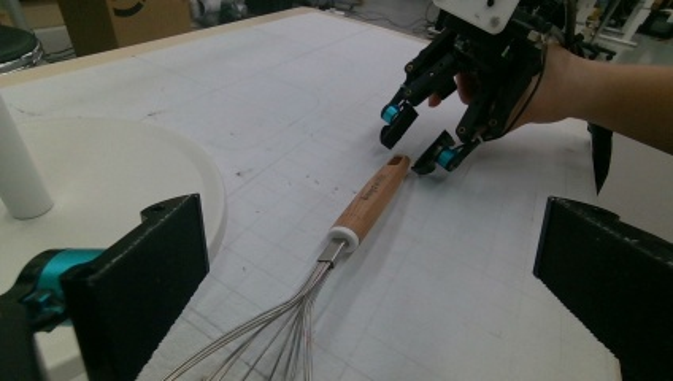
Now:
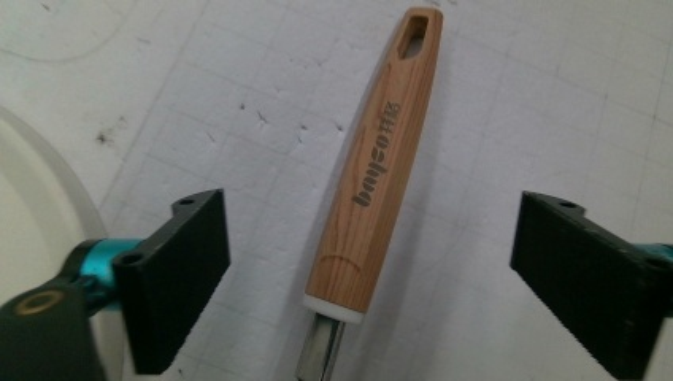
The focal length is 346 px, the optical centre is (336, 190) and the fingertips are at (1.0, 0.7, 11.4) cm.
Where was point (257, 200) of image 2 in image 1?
[307, 209]
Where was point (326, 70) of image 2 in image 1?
[350, 172]
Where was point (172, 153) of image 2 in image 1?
[269, 185]
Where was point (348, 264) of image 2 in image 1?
[354, 216]
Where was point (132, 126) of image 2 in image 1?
[254, 173]
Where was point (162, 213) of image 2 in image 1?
[257, 204]
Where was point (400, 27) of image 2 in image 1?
[389, 159]
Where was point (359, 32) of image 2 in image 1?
[369, 163]
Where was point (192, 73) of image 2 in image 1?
[287, 162]
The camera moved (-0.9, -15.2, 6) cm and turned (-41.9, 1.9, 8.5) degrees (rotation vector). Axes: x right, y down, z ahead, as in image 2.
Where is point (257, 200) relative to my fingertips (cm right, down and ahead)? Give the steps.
Same point in image 1: (307, 209)
Lens distortion: small
With the camera's turn undone = (307, 209) rotated by (41.9, -1.9, -8.5) degrees = (266, -80)
Parallax in y = -80 − 200 = -280 px
Pixels from centre = -80 − 190 = -270 px
Depth = (focal length × move down − pixels from centre × move ahead) / parallax = (346 × (-15.2) − (-270) × 6) / (-280) = (-5259.2 − (-1620)) / (-280) = -3639.2 / (-280) = 13.0 cm
Right of the camera = (x − centre x) × depth / focal length = (257 − 336) × 13.0 / 346 = -3.0 cm
Down from the camera = (y − centre y) × depth / focal length = (200 − 190) × 13.0 / 346 = 0.4 cm
Offset = (right, down, depth) − fingertips = (-3.0, 0.4, 13.0) − (1.0, 0.7, 11.4) = (-4.0, -0.3, 1.6) cm
Between the fingers? no
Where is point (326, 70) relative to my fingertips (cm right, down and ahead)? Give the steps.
Same point in image 1: (350, 172)
Lens distortion: small
With the camera's turn undone = (350, 172) rotated by (41.9, -1.9, -8.5) degrees = (312, -155)
Parallax in y = -155 − 70 = -225 px
Pixels from centre = -155 − 190 = -345 px
Depth = (focal length × move down − pixels from centre × move ahead) / parallax = (346 × (-15.2) − (-345) × 6) / (-225) = (-5259.2 − (-2070)) / (-225) = -3189.2 / (-225) = 14.2 cm
Right of the camera = (x − centre x) × depth / focal length = (326 − 336) × 14.2 / 346 = -0.4 cm
Down from the camera = (y − centre y) × depth / focal length = (70 − 190) × 14.2 / 346 = -4.9 cm
Offset = (right, down, depth) − fingertips = (-0.4, -4.9, 14.2) − (1.0, 0.7, 11.4) = (-1.4, -5.6, 2.8) cm
Between the fingers? no
